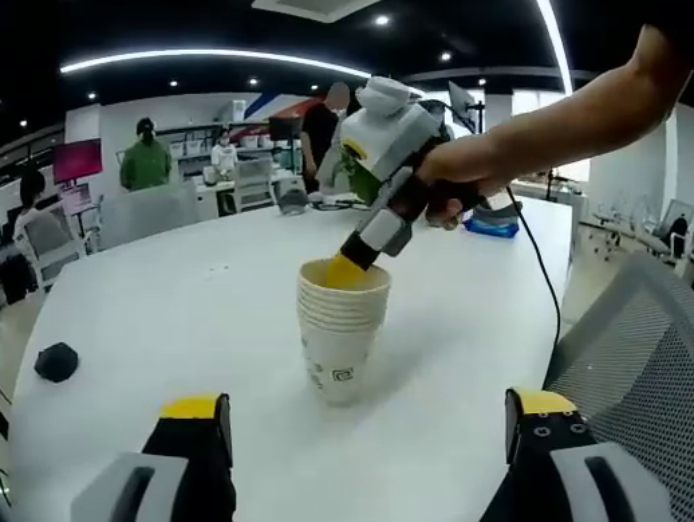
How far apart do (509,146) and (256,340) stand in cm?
35.5

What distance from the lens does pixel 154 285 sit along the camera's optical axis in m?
0.50

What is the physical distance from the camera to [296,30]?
299.8cm

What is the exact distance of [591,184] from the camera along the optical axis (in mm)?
3500

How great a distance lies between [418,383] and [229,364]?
0.21m

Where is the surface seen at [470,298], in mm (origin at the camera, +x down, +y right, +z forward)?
(61, 198, 423)

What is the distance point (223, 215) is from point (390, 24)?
137.16 inches

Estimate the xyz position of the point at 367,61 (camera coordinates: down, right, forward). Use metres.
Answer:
(-3.670, 0.315, 4.271)

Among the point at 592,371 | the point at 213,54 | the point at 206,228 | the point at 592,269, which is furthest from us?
the point at 213,54

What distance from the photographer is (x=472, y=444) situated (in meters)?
0.19

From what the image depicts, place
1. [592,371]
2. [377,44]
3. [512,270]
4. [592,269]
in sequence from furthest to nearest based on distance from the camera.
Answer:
[377,44]
[592,269]
[512,270]
[592,371]

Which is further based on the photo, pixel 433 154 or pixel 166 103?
pixel 166 103

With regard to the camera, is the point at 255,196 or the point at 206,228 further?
the point at 255,196

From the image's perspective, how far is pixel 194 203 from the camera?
103.2 cm

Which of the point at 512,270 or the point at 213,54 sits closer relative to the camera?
the point at 512,270

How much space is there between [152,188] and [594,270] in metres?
3.77

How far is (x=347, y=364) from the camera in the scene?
0.720 ft

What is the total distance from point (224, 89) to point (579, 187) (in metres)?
6.16

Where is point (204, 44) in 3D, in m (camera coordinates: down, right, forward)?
(-2.875, -1.985, 2.617)

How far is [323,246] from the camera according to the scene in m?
0.69

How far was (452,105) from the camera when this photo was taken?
1803 millimetres

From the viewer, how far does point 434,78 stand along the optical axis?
15.299ft

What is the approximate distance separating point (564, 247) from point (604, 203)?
15.848 feet
